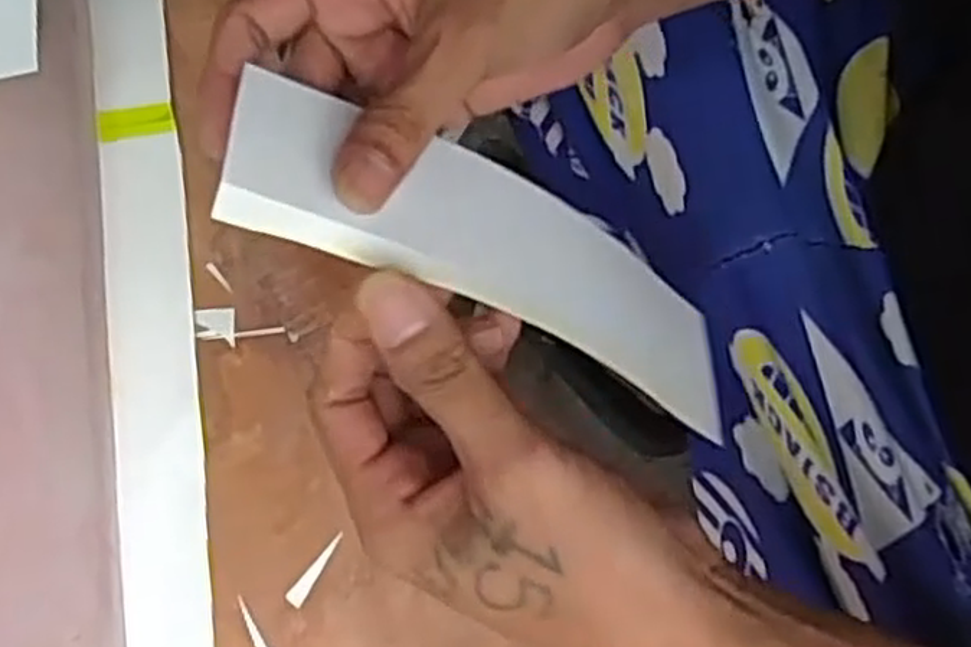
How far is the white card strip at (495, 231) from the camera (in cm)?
32.6
